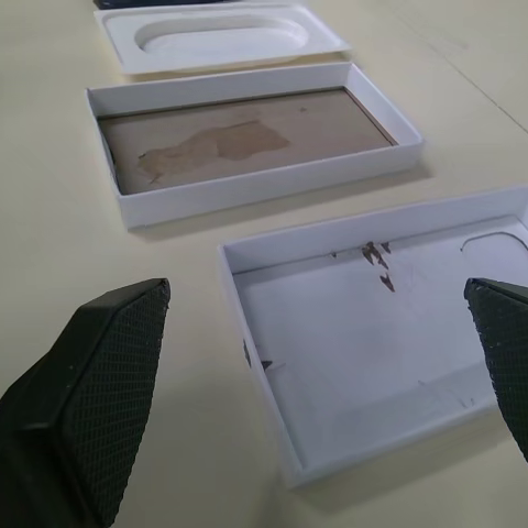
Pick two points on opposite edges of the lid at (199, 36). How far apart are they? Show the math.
Actual size ≈ 17.2 cm
Opposite edges: (112, 42), (329, 28)
Size in the image = √((329 − 112)² + (42 − 28)²) = 217 px
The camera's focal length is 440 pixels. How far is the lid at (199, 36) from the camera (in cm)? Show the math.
Distance = focal length × actual size ÷ size in the image = 440 × 17.2 ÷ 217 = 34.9 cm
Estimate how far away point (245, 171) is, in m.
0.25
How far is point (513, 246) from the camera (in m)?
0.23
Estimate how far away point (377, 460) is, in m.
0.16
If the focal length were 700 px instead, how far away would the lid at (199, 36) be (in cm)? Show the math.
Distance = focal length × actual size ÷ size in the image = 700 × 17.2 ÷ 217 = 55.5 cm
